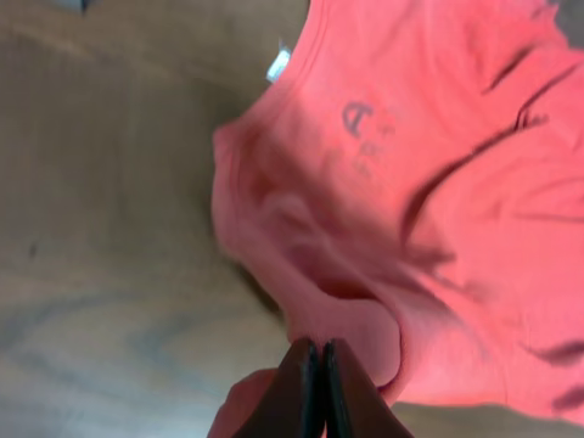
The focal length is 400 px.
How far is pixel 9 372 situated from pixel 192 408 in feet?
0.39

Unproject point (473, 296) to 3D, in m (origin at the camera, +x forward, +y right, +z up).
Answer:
(0.365, 0.174, -0.074)

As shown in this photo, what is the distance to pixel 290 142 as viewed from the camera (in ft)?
1.17

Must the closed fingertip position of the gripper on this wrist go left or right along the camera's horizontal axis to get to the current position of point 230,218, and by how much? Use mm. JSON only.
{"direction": "left", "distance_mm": 54}

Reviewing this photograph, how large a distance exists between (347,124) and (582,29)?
1.360ft

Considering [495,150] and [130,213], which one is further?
[495,150]

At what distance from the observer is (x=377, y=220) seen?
0.36 meters

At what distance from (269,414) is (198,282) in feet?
0.85

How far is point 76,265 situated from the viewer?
29.3cm

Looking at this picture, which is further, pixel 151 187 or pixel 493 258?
pixel 493 258

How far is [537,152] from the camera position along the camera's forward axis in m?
0.43

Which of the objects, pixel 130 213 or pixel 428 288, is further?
pixel 428 288

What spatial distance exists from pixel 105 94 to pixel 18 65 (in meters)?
0.06

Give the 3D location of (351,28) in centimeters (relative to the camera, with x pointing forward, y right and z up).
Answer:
(40.6, 6.2, 19.8)

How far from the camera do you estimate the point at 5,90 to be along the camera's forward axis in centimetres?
30.8

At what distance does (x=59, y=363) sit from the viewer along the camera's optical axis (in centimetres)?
27.6

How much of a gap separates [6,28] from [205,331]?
0.28 metres

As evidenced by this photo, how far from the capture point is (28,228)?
291 millimetres

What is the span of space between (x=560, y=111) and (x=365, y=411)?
0.54 metres

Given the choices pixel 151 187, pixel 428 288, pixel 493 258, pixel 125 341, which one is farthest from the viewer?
pixel 493 258

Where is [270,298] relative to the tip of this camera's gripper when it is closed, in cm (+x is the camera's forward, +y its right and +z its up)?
(22.6, -2.3, -3.0)

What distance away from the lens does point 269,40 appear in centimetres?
37.8

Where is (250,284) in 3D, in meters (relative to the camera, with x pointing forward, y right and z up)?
(0.320, -0.033, -0.052)

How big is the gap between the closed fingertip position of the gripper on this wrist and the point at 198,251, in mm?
235

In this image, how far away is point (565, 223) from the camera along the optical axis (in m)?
0.42

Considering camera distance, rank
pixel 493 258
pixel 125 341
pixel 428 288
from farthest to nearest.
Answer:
1. pixel 493 258
2. pixel 428 288
3. pixel 125 341

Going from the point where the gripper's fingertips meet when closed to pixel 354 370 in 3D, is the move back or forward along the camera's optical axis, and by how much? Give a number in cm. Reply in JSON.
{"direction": "back", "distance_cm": 1.8}
